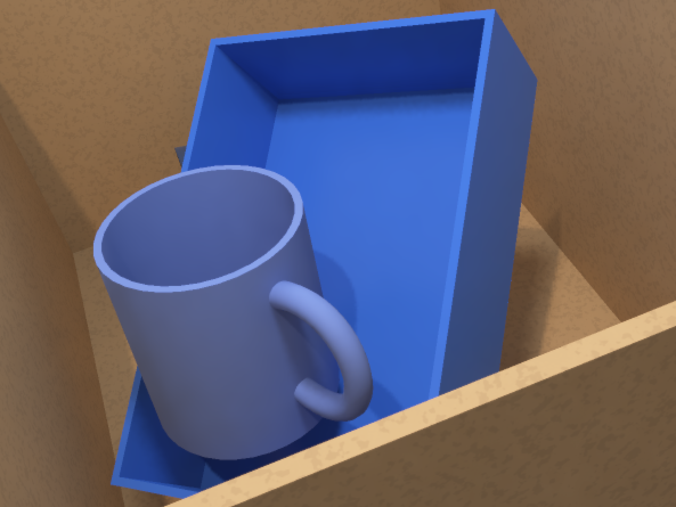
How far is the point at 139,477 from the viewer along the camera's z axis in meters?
0.376

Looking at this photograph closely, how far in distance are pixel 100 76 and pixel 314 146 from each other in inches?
7.37

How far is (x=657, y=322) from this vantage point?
22.8cm

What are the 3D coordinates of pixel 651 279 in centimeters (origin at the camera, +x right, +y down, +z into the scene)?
(15.6, 1.3, 45.2)

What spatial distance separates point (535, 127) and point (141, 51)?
240 millimetres

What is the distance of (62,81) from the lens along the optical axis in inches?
21.79

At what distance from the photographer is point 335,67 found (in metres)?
0.414

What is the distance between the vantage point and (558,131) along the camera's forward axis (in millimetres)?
498

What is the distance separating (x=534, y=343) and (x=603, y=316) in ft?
0.142

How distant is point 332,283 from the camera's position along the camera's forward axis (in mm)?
412

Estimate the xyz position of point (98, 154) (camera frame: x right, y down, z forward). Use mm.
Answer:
(-154, -64, 592)

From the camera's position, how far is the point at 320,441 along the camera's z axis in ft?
1.282

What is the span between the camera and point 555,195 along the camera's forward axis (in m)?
0.532

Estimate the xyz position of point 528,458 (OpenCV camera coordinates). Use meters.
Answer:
(0.051, 0.054, 0.241)

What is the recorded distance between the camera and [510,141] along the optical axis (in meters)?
0.369
